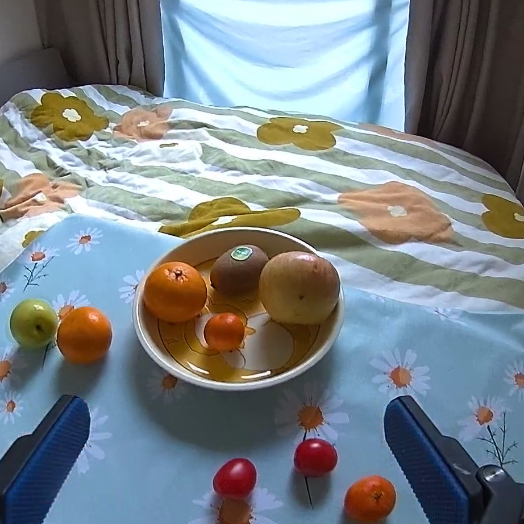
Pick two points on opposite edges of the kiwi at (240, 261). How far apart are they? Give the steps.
Physical span ≈ 5.6 cm
Endpoints: (227, 294), (248, 244)
Span in pixels = √((248 − 227)² + (294 − 244)²) = 54 px
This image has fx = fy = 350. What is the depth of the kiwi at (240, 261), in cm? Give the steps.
Depth = focal length × physical span ÷ span in pixels = 350 × 5.6 ÷ 54 = 36.3 cm
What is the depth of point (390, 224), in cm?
70.8
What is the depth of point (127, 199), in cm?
84.8
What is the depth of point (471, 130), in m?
1.011
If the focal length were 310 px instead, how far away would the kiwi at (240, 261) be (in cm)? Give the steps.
Depth = focal length × physical span ÷ span in pixels = 310 × 5.6 ÷ 54 = 32.1 cm
